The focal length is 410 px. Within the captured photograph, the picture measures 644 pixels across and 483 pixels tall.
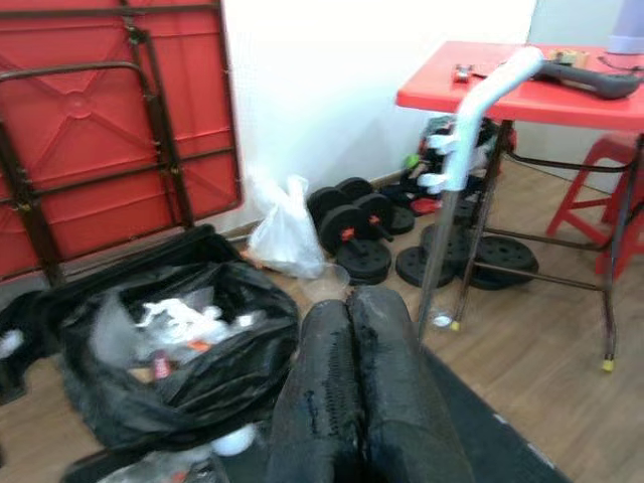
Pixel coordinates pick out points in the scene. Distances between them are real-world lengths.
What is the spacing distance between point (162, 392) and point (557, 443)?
0.917 m

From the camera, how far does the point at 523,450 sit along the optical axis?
94.9 centimetres

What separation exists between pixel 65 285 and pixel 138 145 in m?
0.450

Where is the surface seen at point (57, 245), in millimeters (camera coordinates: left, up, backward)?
(757, -21, -1153)

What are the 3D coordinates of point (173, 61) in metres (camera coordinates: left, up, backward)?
(0.426, 0.494, -1.146)

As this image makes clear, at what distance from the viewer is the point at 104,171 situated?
3.771 feet

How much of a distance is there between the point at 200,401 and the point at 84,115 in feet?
2.586

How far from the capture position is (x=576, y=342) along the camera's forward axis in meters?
1.227

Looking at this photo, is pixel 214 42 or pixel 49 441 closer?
pixel 49 441

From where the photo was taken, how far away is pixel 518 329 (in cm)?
126.9

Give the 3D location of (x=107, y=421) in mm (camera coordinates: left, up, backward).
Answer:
(403, -340, -751)

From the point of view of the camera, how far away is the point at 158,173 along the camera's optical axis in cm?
124.1

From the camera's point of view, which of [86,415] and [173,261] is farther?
[173,261]

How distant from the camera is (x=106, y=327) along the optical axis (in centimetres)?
86.9

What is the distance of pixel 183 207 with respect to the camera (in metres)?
1.282

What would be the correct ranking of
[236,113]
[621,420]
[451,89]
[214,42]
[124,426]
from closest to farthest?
[124,426] < [451,89] < [621,420] < [214,42] < [236,113]

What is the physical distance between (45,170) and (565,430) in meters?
1.472

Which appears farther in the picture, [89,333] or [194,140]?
[194,140]

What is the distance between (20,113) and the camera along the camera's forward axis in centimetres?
98.0

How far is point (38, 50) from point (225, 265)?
662 millimetres

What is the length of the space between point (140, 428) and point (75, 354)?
210mm

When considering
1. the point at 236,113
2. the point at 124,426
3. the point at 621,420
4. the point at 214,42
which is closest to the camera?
the point at 124,426

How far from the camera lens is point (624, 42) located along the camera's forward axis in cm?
109.6
